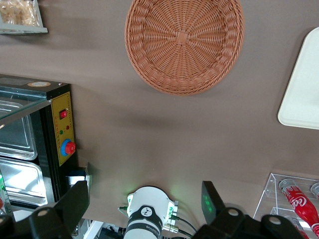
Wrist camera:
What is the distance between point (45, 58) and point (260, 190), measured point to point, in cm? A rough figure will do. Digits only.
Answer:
86
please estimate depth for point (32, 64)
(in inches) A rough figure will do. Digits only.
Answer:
25
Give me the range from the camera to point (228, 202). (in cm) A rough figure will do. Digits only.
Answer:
73
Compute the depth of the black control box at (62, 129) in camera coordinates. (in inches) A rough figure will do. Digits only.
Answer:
25
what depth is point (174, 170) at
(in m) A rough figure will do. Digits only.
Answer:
0.71
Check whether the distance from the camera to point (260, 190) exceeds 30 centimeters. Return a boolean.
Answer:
true
